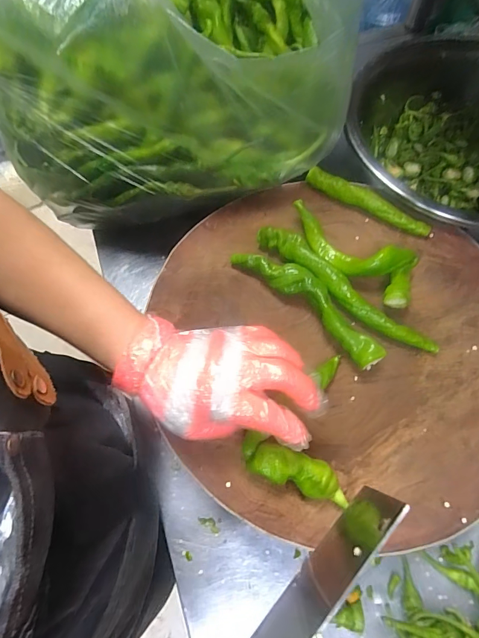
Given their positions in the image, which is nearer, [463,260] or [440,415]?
[440,415]

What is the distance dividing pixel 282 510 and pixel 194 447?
9.9 cm

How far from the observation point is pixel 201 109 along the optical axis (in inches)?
20.02

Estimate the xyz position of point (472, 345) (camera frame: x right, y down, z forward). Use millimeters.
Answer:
(248, 28, 407)

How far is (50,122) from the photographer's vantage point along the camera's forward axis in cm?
43.7

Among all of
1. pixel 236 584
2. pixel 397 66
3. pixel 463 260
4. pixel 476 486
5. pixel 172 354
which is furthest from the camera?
pixel 397 66

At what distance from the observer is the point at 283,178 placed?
0.448 m

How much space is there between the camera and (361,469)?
0.360m

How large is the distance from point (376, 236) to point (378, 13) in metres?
1.464

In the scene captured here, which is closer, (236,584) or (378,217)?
(236,584)

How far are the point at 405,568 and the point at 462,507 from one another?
0.347ft

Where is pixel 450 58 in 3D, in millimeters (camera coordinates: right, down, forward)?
(332, -411, 601)

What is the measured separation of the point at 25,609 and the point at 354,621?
0.341 m

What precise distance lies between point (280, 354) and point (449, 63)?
0.606 metres

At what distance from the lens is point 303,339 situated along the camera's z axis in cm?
41.3

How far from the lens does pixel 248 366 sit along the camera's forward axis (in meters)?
0.289

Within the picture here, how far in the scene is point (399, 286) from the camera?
1.351ft

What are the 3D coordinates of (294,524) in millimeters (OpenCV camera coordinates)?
(49, 184, 341)

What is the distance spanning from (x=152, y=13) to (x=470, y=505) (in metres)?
0.517

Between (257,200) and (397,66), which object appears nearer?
(257,200)

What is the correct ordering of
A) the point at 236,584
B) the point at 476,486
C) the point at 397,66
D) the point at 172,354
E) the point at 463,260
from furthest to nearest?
the point at 397,66 → the point at 463,260 → the point at 236,584 → the point at 476,486 → the point at 172,354

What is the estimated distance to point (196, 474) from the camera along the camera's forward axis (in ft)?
1.179

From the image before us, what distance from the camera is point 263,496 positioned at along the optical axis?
0.351 m
